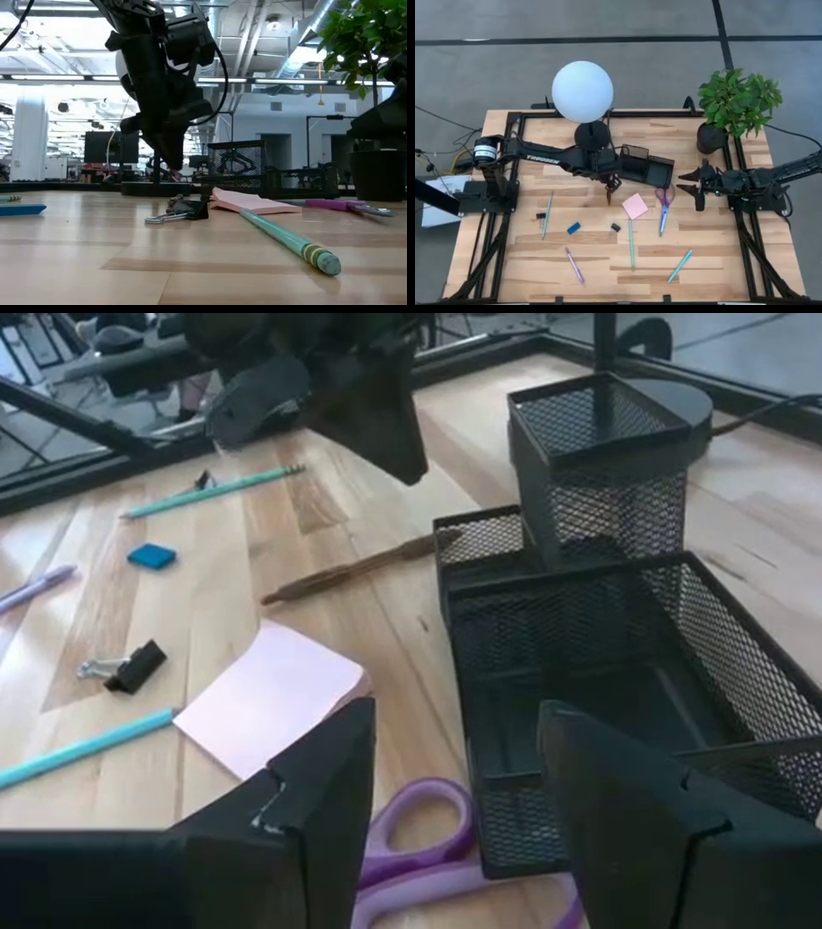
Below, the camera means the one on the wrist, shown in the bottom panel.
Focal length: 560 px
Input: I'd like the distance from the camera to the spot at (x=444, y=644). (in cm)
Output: About 29.8 cm from the camera.
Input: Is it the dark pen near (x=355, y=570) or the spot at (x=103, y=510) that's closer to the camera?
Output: The dark pen near (x=355, y=570), by the look of it.
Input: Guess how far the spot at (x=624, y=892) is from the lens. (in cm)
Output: Maybe 7.4 cm.
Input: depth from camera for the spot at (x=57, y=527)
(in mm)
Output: Roughly 560 mm.
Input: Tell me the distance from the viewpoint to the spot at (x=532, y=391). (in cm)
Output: It's roughly 28.8 cm from the lens.
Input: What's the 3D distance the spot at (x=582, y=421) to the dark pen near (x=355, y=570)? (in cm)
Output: I get 17.3 cm.
